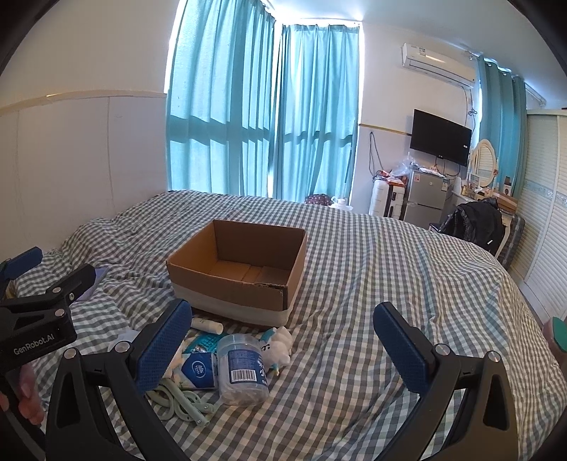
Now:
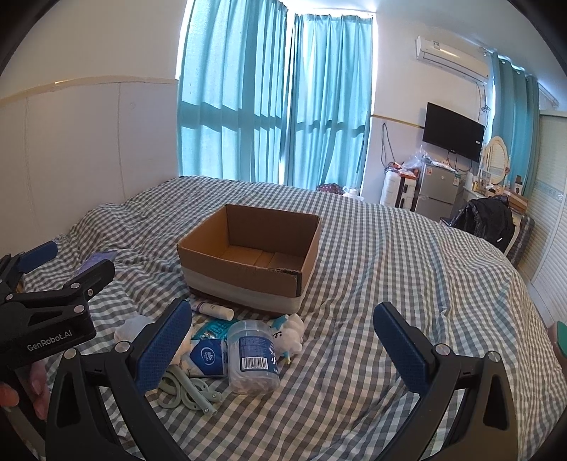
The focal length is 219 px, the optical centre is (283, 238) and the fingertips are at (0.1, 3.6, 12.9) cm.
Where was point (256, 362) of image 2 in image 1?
[245, 375]
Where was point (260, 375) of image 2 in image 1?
[250, 386]
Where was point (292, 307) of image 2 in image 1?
[280, 320]
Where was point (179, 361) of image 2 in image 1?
[171, 375]
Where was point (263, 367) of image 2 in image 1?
[252, 379]
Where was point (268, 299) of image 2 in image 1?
[256, 313]
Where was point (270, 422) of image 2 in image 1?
[261, 432]
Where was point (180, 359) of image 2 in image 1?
[172, 372]
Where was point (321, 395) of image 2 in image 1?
[310, 404]
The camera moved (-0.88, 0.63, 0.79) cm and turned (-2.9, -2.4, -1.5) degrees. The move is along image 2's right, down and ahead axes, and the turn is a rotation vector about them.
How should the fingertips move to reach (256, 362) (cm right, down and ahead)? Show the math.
In image 1: (245, 375)
Lens distortion: too large to triangulate
Depth ~ 21.1 cm
Right of the camera ~ -3.0 cm
Down from the camera ~ 13.7 cm
Offset = (right, down, depth) - fingertips = (-3.0, 13.7, 21.1) - (0.1, 3.6, 12.9) = (-3.1, 10.1, 8.2) cm
Is that point where the fingertips would close? no
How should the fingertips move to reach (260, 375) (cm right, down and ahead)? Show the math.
In image 1: (250, 386)
Lens distortion: too large to triangulate
Depth ~ 20.1 cm
Right of the camera ~ -2.4 cm
Down from the camera ~ 14.7 cm
Offset = (right, down, depth) - fingertips = (-2.4, 14.7, 20.1) - (0.1, 3.6, 12.9) = (-2.5, 11.1, 7.2) cm
Is that point where the fingertips would close? no
